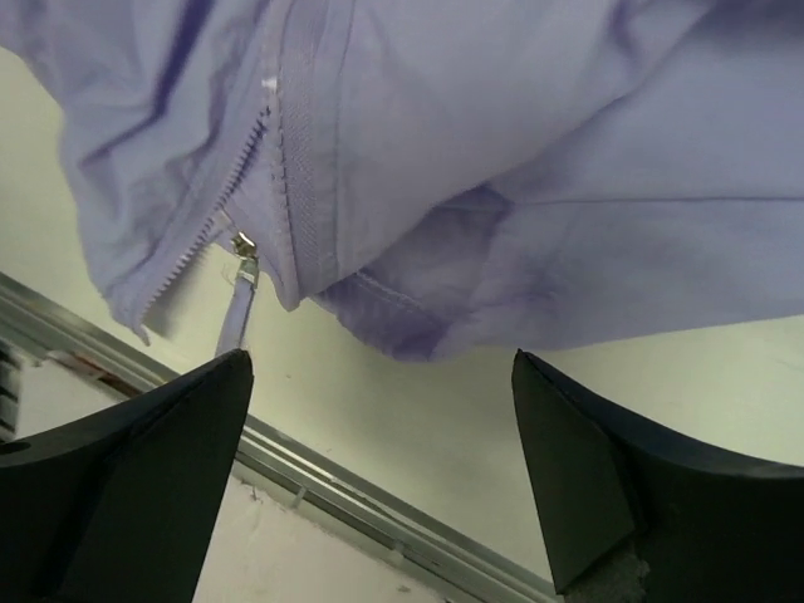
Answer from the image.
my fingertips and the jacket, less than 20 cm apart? yes
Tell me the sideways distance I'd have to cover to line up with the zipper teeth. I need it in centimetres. 6.1 cm to the left
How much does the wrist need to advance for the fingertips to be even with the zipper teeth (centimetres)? about 10.0 cm
